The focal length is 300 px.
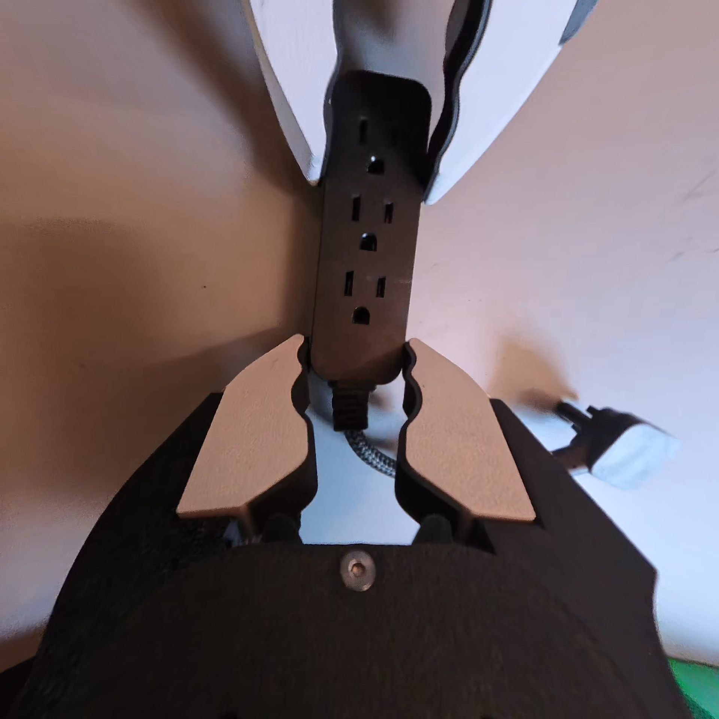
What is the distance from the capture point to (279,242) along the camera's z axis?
5.48 inches

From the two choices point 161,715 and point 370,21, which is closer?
point 161,715

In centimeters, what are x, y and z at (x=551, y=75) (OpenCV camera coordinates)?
(9.4, -14.0, 14.8)

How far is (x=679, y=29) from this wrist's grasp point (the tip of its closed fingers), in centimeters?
23.1

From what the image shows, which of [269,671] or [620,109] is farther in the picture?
[620,109]

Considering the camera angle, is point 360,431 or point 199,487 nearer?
point 199,487

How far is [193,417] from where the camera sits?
0.280 feet

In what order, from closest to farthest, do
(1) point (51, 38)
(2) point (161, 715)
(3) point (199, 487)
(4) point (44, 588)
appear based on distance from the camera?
(2) point (161, 715)
(3) point (199, 487)
(1) point (51, 38)
(4) point (44, 588)

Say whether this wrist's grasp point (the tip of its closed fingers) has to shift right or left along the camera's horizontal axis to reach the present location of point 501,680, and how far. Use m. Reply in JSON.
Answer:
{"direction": "right", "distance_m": 0.019}

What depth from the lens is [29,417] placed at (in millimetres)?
132

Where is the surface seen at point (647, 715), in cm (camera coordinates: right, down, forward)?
(3.5, 4.4, 3.7)

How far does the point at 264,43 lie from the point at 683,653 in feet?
1.404

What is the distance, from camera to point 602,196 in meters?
0.162

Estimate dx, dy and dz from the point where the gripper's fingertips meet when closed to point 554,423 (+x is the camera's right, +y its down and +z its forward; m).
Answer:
(0.115, 0.046, 0.033)

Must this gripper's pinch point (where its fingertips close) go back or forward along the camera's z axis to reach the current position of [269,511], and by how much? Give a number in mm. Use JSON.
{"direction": "back", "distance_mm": 79}

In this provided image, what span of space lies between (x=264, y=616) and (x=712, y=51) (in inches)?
12.06

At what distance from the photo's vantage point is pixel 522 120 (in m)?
0.149

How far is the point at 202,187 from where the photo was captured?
13.1 centimetres

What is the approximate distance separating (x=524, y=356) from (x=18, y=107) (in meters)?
0.249

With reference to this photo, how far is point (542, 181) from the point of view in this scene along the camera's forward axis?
15.5cm

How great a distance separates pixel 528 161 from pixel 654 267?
99 millimetres

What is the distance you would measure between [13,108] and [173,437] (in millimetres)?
149

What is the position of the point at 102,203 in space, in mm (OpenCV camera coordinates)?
(-107, -65, 126)

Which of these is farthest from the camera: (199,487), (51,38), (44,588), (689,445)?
(689,445)

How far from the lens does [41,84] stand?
0.383 ft

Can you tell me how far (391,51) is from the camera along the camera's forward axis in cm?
13.5

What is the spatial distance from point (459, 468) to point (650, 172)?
208 mm
